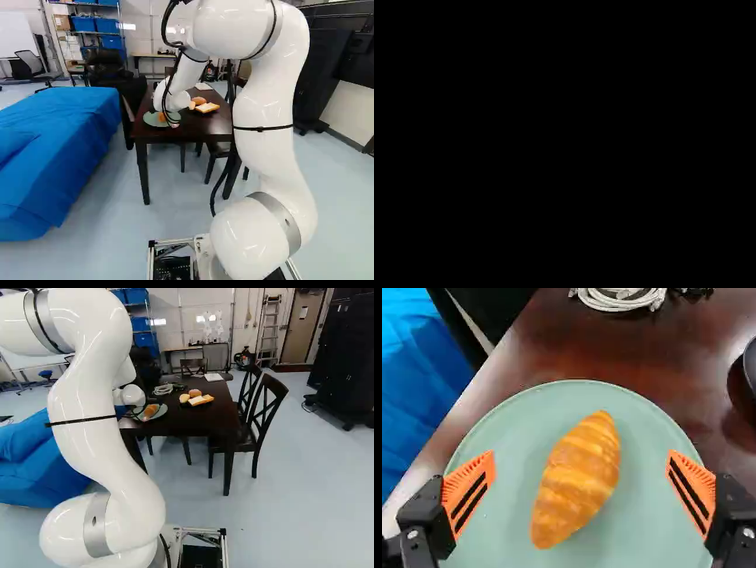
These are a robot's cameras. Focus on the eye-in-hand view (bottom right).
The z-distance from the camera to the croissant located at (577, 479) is 18.2 centimetres.
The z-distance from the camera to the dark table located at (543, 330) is 37.5 centimetres.
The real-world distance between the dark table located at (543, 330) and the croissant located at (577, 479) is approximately 28.1 centimetres.
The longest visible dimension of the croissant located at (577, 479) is 13.2 centimetres.
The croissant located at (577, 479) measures 6.3 centimetres across.
